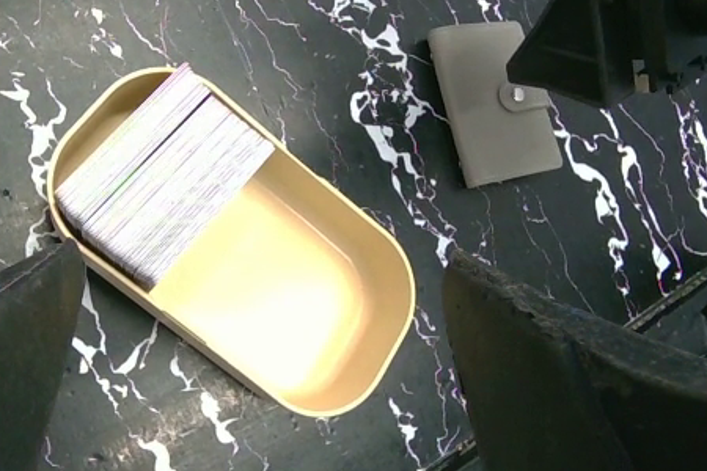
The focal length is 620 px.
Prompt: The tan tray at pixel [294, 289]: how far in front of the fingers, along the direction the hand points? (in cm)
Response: 9.0 cm.

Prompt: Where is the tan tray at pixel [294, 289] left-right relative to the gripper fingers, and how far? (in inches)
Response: Right by 0.6 in.

